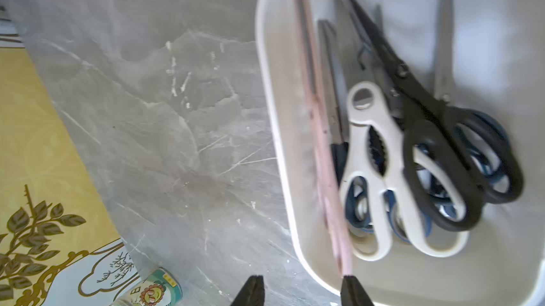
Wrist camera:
Please report the distance between the fingertips and the black scissors. -> Approx. 128 millimetres
the white storage box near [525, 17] less than 500 millimetres from the end effector fingertips
Write 1 for yes and 0 for no. -> 1
